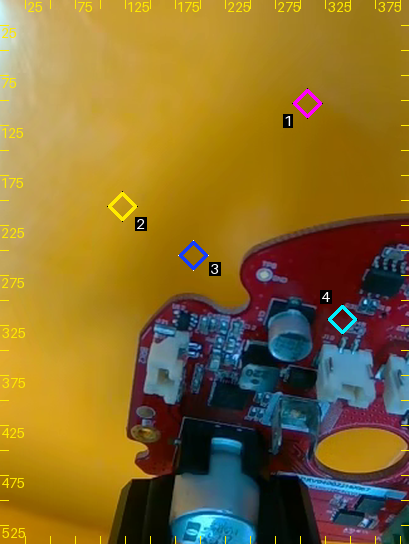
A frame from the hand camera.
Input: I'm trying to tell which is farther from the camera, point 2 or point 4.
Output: Point 2
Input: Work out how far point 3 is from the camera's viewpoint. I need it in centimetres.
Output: 11.9 centimetres
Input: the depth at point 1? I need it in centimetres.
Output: 10.4 centimetres
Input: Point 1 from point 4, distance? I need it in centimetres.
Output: 5.0 centimetres
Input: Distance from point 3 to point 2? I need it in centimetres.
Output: 2.0 centimetres
